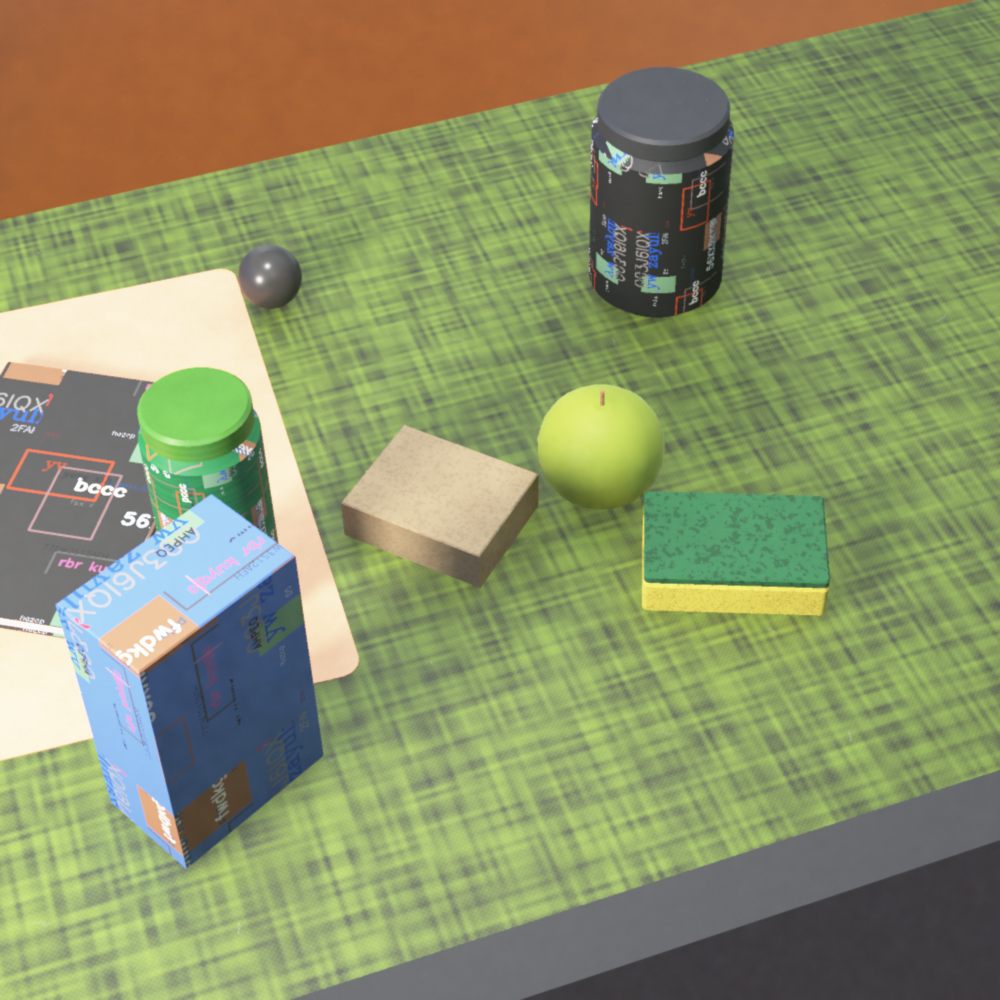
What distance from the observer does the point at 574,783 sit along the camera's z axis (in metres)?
0.977

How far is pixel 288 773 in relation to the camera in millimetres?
972

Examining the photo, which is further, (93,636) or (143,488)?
(143,488)

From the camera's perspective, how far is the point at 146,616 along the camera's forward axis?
85.6cm

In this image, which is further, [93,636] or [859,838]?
[93,636]

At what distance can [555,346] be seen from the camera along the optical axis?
47.27 inches

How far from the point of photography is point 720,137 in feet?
3.725

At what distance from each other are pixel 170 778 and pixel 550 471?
294 millimetres

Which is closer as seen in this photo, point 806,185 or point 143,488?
point 143,488

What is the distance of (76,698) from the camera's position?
3.343 feet

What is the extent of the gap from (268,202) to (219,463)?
39.7cm

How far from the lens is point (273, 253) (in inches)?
47.41

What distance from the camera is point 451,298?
4.047ft

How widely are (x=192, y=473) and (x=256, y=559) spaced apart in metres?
0.091

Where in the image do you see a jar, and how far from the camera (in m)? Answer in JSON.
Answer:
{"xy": [659, 191], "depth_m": 1.139}

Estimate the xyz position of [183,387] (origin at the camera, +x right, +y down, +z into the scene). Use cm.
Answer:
(-15.6, -5.5, 96.4)

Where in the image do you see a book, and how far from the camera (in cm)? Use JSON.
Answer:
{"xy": [65, 487], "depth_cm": 111.1}

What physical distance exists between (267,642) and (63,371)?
0.350 meters

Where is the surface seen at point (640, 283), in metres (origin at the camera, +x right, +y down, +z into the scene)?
(0.086, -0.132, 1.192)
